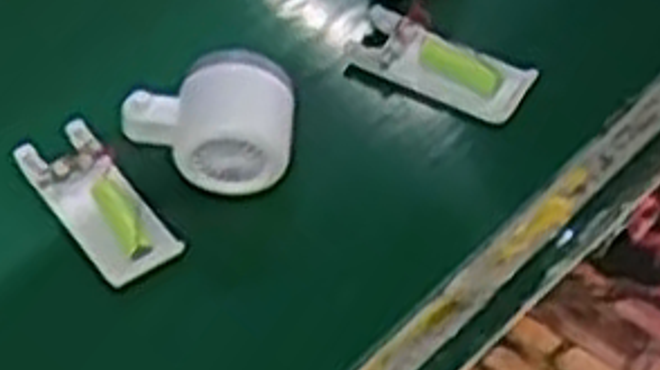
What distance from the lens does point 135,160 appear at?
0.729m

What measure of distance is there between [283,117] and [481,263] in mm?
125

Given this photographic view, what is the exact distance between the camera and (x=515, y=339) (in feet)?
2.166

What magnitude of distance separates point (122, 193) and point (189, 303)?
0.227 ft

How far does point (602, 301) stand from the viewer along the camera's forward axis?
673mm

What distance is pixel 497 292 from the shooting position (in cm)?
68.6

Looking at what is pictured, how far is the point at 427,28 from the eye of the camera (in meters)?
0.784

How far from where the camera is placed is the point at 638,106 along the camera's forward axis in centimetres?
76.2

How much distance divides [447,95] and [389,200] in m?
0.069

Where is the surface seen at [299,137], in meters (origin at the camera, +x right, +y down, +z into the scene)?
(-0.016, -0.025, 0.751)

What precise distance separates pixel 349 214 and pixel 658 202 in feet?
0.542

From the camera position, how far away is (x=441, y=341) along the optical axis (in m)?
0.671

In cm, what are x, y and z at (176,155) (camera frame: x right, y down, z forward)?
(-7.7, -1.5, 72.1)

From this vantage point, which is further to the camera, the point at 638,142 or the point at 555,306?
the point at 638,142

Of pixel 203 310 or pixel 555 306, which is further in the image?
pixel 203 310

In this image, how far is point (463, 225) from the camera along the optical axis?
30.03 inches

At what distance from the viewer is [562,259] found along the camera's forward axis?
2.259ft

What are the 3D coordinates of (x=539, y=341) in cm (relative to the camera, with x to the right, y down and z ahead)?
(10.0, 7.5, 66.1)

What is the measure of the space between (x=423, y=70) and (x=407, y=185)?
0.068m

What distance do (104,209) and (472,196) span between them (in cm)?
19.5
